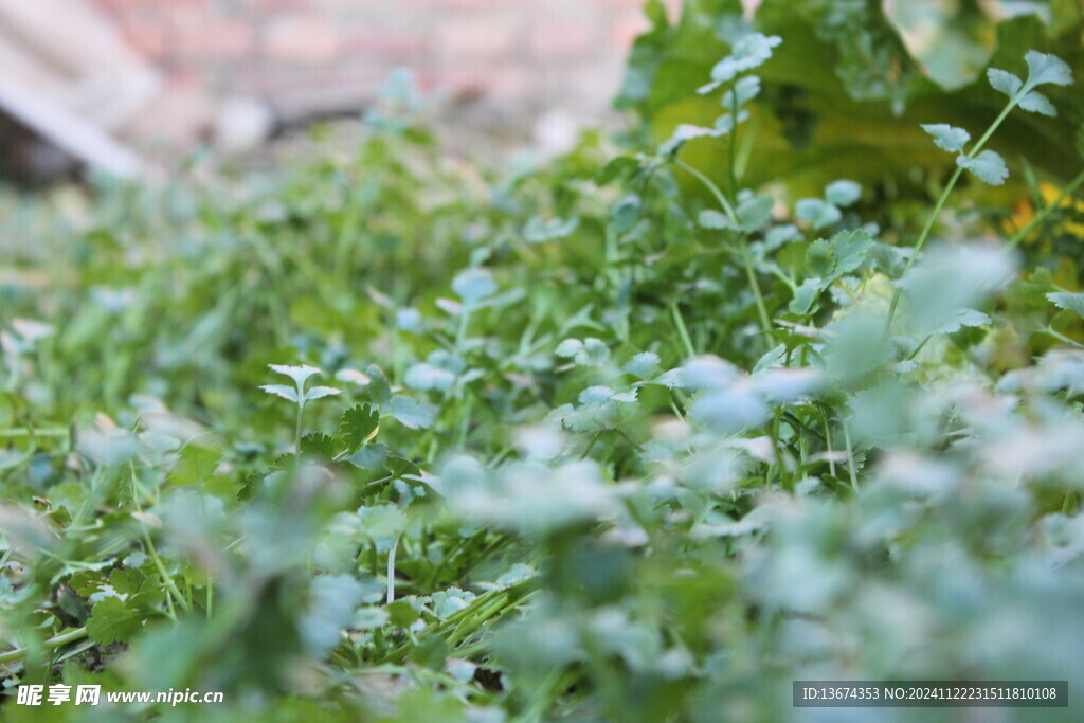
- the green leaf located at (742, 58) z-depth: 41 cm
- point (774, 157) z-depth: 55 cm
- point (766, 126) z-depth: 55 cm
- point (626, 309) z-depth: 45 cm
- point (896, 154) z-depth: 56 cm
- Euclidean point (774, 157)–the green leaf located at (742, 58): 14 cm
